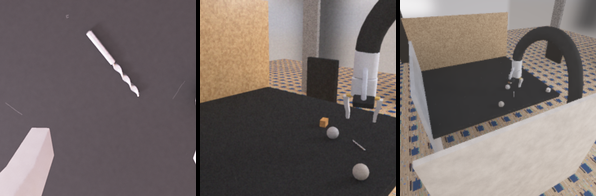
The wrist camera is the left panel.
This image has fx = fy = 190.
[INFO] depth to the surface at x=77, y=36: 15.3 centimetres.
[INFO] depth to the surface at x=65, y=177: 25.0 centimetres.
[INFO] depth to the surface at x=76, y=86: 17.7 centimetres.
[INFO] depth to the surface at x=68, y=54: 16.1 centimetres.
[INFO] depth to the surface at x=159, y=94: 17.8 centimetres.
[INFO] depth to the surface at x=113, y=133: 20.6 centimetres.
